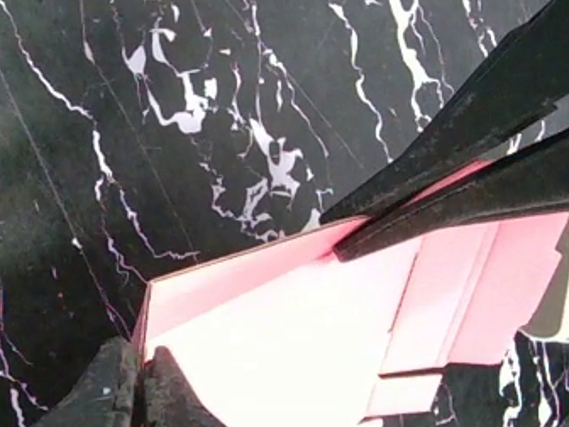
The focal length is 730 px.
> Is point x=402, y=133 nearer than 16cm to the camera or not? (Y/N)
N
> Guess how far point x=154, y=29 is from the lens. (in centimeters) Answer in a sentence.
Its depth is about 25.7cm.
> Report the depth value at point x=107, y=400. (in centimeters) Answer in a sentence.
Point x=107, y=400 sits about 10.2cm away.
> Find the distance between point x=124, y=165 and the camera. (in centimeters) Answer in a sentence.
It's 25.1cm away.
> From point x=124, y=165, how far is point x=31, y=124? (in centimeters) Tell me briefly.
Roughly 3.8cm in a straight line.
